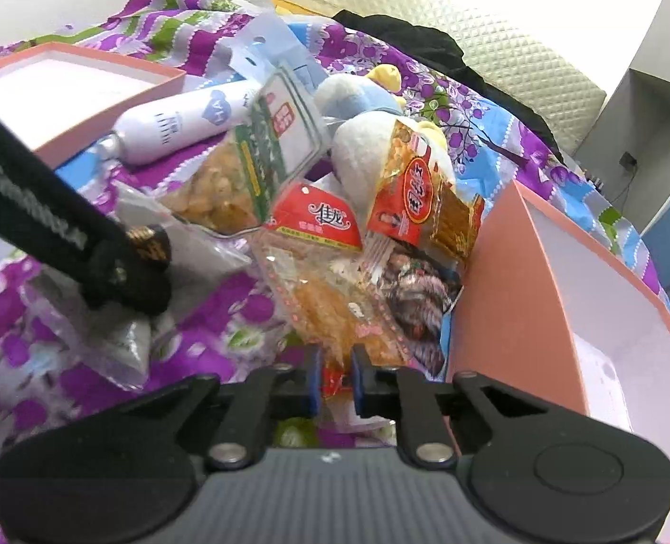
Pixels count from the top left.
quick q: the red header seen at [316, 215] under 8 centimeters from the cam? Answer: no
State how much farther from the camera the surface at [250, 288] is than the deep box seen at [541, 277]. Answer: Subtracting the depth of the deep box seen at [541, 277] from that of the surface at [250, 288] gives 5 centimeters.
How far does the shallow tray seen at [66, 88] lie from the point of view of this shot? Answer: The shallow tray seen at [66, 88] sits 33 centimeters from the camera.
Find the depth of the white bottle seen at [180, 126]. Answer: The white bottle seen at [180, 126] lies at roughly 30 centimeters from the camera.
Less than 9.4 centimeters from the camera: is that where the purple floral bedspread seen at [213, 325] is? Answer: no
